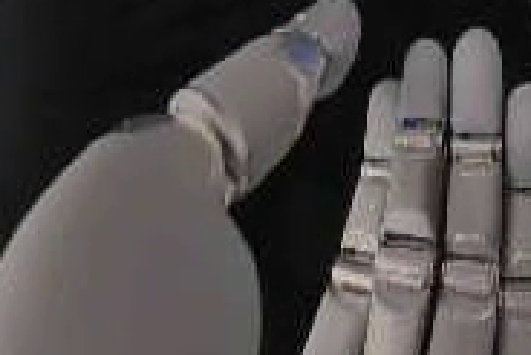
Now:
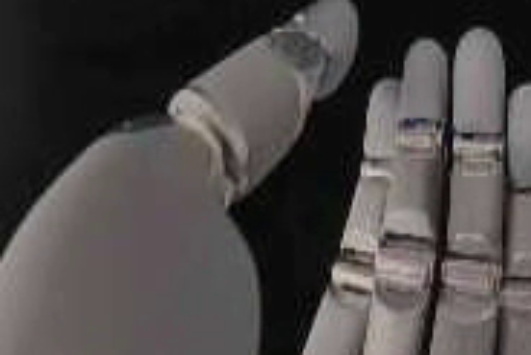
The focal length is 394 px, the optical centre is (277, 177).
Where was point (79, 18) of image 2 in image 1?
[80, 46]
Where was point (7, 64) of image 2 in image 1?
[8, 91]
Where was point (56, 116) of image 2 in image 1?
[58, 142]
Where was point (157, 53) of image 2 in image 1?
[158, 80]
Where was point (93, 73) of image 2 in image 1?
[95, 100]
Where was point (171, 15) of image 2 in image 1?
[172, 43]
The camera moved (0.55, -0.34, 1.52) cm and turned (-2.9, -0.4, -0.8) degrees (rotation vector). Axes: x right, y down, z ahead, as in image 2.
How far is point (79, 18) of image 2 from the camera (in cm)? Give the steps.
Match in image 1: (80, 46)
Lens distortion: too large to triangulate
Depth by eye ≈ 93.7 cm
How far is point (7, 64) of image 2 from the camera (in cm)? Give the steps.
Match in image 1: (8, 91)
Lens distortion: too large to triangulate
Depth by eye ≈ 105.9 cm
